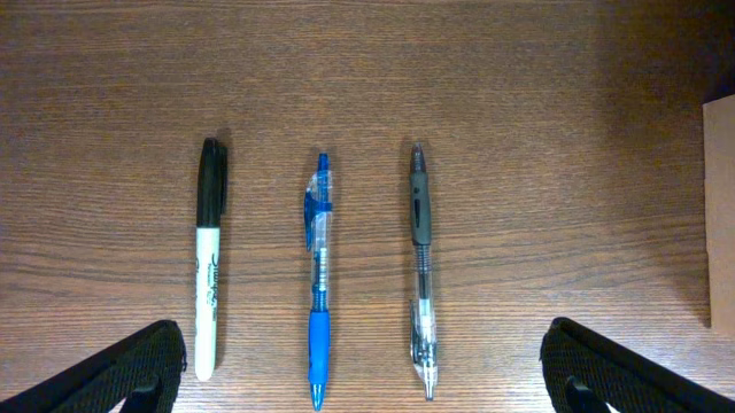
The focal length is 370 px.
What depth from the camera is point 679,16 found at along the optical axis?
0.717ft

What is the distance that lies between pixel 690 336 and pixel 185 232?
0.986 feet

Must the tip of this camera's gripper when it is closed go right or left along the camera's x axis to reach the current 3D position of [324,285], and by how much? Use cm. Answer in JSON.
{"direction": "left", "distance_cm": 2.4}

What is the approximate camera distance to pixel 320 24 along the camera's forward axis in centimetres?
21.9

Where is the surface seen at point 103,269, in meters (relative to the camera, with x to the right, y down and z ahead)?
(-0.155, 0.036, 0.216)

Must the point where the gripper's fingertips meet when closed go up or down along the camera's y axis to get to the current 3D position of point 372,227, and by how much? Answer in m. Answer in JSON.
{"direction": "up", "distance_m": 0.022}

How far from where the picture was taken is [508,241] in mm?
216

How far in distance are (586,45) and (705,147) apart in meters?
0.092

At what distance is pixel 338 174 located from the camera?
21.7cm

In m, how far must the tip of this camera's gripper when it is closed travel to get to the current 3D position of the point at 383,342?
0.128

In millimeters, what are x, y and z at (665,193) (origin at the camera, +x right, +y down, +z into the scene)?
(174, -8, 217)

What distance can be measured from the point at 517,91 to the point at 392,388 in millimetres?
188

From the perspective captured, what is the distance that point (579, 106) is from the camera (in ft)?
0.714

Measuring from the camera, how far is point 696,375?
0.704 ft

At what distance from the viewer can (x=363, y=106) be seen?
0.715ft

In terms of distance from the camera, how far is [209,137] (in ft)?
0.715

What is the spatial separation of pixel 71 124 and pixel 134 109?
0.039 metres

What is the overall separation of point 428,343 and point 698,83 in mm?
220

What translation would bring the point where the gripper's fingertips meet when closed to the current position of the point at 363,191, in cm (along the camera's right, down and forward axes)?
(-0.2, -4.3, 12.2)

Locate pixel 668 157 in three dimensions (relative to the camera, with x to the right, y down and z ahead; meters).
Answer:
(0.177, -0.029, 0.217)

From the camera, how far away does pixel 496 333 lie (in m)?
0.215

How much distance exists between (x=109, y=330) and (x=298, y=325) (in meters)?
0.110
